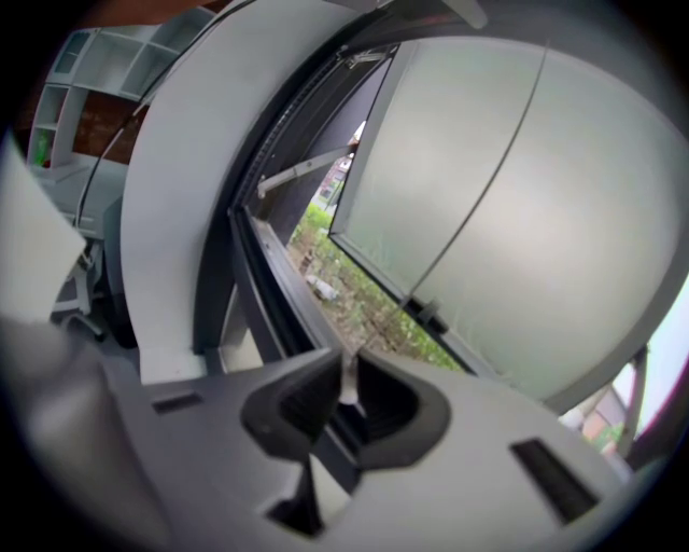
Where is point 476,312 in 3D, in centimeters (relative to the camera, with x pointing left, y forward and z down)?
(-26.9, 28.2, 8.5)

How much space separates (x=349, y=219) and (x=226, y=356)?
31.49 inches

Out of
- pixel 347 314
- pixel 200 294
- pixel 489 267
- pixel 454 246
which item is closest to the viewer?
pixel 489 267

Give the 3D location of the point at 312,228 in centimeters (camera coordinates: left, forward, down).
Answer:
(50.5, 228.3, -63.1)

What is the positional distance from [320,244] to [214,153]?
1931 mm

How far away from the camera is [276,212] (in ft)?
1.450

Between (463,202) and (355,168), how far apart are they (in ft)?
1.023

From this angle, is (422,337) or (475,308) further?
(422,337)

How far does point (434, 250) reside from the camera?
0.340 m

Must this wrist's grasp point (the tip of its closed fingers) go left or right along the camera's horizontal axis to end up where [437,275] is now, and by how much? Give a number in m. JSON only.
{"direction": "right", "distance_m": 0.211}

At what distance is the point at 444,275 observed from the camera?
0.329 metres

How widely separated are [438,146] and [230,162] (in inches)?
19.35

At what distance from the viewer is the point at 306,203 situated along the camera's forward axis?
0.528m

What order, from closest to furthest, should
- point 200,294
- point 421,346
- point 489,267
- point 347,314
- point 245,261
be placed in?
1. point 245,261
2. point 489,267
3. point 200,294
4. point 421,346
5. point 347,314

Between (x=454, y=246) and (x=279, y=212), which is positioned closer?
(x=454, y=246)

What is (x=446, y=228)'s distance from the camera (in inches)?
12.38

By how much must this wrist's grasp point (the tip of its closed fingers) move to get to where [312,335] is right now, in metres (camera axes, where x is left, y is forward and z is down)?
(0.027, 0.044, 0.010)

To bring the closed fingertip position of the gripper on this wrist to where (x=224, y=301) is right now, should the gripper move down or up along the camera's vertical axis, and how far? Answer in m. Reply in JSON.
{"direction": "down", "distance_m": 0.054}

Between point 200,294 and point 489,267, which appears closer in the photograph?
point 489,267

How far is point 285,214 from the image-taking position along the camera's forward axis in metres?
0.483

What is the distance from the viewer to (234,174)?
30.5cm

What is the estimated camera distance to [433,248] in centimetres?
34.1

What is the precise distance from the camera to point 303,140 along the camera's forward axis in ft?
1.099

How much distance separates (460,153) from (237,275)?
50.9cm

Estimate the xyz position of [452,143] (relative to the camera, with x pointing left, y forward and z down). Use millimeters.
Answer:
(-229, 262, -278)

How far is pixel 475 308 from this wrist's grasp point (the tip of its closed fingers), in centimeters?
32.8

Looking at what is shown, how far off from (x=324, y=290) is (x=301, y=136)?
169.2cm
